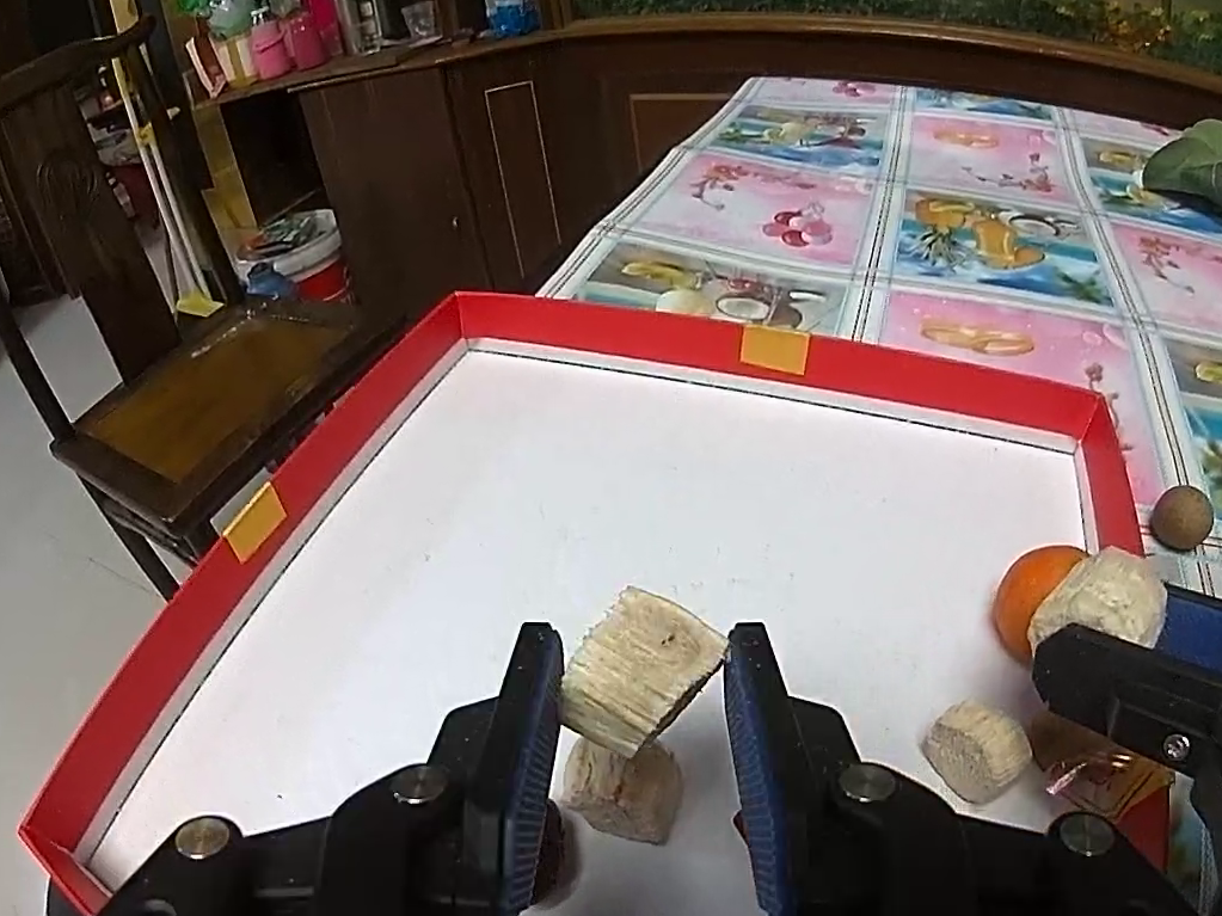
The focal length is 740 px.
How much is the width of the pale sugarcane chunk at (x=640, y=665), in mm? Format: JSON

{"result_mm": 18}

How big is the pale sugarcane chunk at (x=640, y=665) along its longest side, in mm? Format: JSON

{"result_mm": 26}

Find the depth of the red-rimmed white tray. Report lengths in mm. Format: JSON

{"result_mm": 255}

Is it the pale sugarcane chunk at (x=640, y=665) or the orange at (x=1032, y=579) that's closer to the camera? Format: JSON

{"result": "pale sugarcane chunk"}

